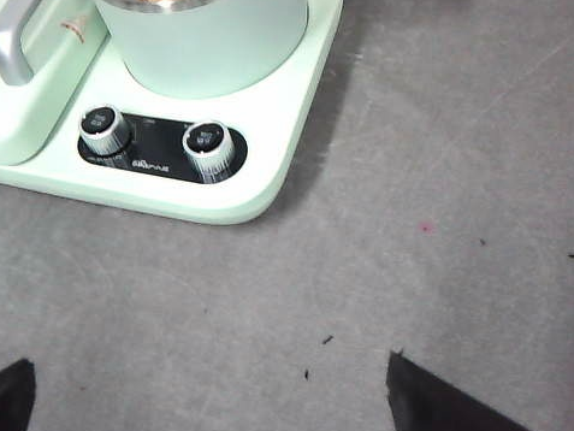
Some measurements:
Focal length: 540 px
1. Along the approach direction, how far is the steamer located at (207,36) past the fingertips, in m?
0.280 metres along the approach axis.
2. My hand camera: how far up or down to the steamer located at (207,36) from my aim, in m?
Nudge it 0.071 metres up.
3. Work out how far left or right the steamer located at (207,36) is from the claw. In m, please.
Should be 0.002 metres to the left.
